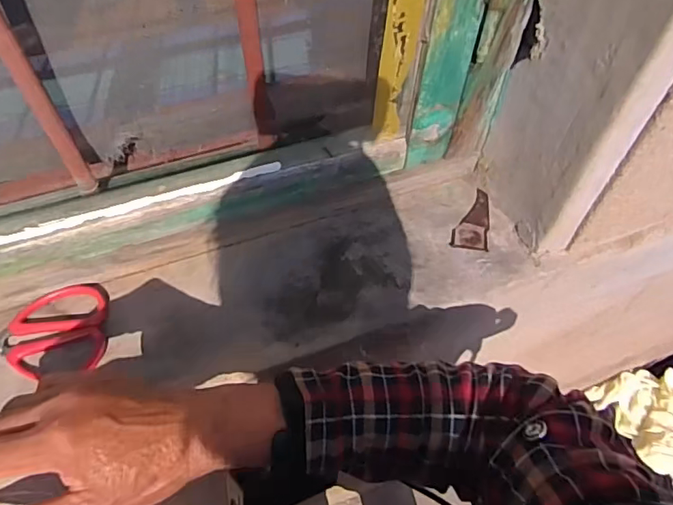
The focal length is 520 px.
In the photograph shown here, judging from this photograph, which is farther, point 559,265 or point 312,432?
point 559,265

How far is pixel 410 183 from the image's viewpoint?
0.520m

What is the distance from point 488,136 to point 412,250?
0.433 feet

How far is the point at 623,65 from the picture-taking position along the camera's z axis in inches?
13.00

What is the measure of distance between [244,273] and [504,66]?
0.939 feet

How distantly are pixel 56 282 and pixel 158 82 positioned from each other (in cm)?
19.2

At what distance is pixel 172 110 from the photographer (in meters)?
0.430

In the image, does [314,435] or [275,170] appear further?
[275,170]

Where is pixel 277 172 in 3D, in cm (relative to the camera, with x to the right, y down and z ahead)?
(-5.0, -6.7, 44.2)

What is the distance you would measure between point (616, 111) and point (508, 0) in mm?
114

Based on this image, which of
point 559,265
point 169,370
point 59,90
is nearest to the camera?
point 59,90

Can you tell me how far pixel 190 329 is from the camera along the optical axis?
0.452 m

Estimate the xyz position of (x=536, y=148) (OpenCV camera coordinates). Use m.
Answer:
(0.170, -0.088, 0.438)

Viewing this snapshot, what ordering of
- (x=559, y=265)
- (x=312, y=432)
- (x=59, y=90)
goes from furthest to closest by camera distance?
(x=559, y=265) > (x=59, y=90) > (x=312, y=432)

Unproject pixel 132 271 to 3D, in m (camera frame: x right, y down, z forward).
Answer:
(-0.181, 0.017, 0.471)

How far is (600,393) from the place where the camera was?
137.5 cm

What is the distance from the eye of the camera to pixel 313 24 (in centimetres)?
40.8

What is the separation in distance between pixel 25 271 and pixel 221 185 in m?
0.172

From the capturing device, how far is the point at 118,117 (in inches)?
16.37

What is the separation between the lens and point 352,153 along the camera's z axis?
0.461 meters

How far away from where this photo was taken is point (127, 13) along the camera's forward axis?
1.217 feet

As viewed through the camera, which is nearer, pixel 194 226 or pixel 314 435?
pixel 314 435

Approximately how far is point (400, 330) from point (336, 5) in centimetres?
27.2
